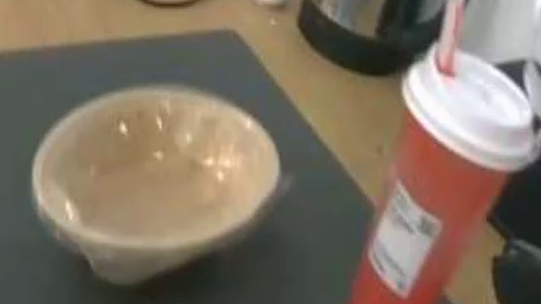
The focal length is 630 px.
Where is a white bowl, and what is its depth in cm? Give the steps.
Location: (152, 177)
Edge pixels: (117, 90), (192, 259)
Apparent size = √((192 − 117)² + (259 − 90)²) = 185 px
Real size ≈ 15.3 cm
Distance from the camera = focal length × real size ÷ apparent size = 630 × 15.3 ÷ 185 = 52.1 cm
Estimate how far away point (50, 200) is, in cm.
46.0
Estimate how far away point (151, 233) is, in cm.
51.6
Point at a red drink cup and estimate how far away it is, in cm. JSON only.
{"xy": [468, 134], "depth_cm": 39.4}
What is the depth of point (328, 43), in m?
0.824
